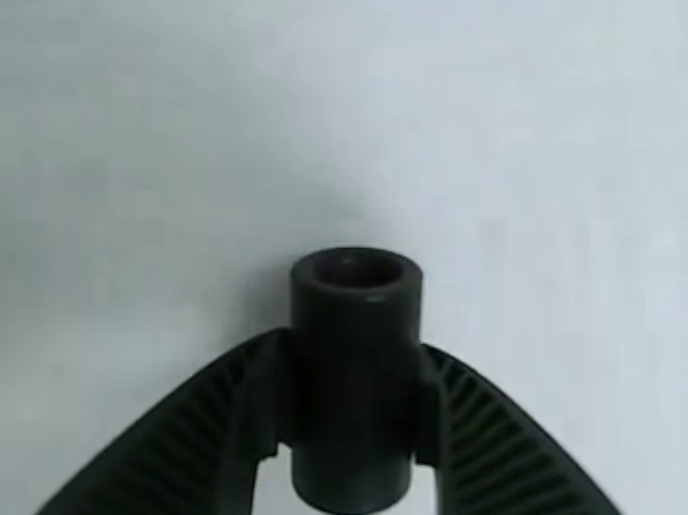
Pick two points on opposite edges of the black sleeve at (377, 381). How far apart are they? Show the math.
Physical span ≈ 2.0 cm
Opposite edges: (293, 380), (427, 382)
Span in the image = √((427 - 293)² + (382 - 380)²) = 134 px
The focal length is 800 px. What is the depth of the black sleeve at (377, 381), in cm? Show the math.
Depth = focal length · physical span / span in the image = 800 · 2.0 / 134 = 11.9 cm
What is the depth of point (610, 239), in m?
0.125
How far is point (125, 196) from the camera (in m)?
0.123
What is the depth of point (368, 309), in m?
0.111
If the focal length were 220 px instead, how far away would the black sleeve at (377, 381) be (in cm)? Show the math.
Depth = focal length · physical span / span in the image = 220 · 2.0 / 134 = 3.3 cm
